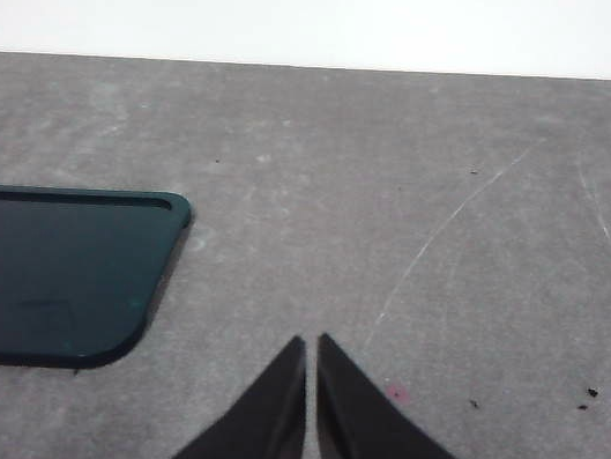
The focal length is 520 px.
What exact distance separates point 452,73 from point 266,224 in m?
0.43

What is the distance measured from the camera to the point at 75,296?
30.0cm

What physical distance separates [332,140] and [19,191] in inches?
10.52

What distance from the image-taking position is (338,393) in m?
0.09

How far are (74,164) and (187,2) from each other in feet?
0.99

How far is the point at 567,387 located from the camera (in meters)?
0.26

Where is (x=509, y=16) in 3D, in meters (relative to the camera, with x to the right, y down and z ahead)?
(0.246, -0.256, 0.628)

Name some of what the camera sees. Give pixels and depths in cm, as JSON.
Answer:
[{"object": "black tray", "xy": [39, 276], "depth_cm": 31.4}]

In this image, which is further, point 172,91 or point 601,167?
point 172,91

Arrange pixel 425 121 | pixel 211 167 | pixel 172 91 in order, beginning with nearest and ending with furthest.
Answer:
pixel 211 167, pixel 425 121, pixel 172 91

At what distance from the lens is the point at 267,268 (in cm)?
33.2

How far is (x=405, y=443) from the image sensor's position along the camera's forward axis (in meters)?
0.08

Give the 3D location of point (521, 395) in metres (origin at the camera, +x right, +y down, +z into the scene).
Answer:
(0.106, 0.081, 0.256)

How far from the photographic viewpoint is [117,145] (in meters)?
0.47

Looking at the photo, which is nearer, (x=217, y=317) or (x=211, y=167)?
(x=217, y=317)

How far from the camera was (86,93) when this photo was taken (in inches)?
22.63

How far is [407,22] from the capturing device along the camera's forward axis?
636mm

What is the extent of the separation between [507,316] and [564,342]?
0.03m
